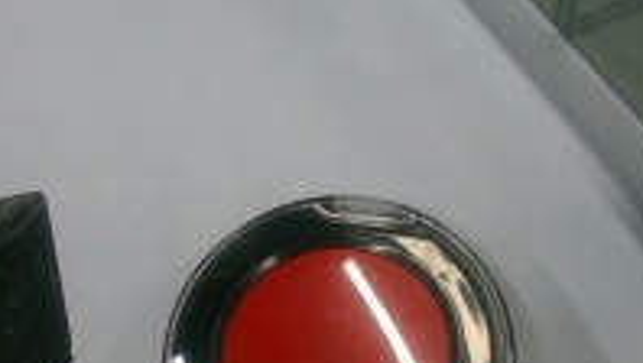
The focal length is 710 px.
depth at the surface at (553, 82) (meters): 0.162
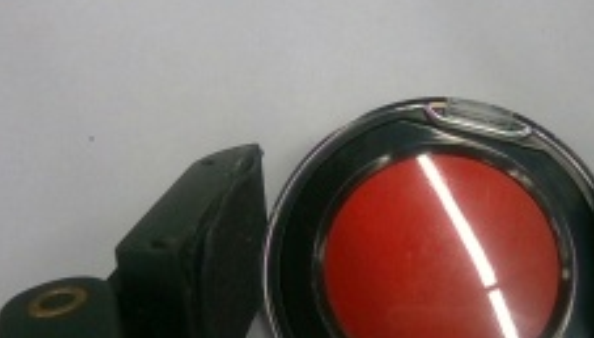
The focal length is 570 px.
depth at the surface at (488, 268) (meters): 0.083
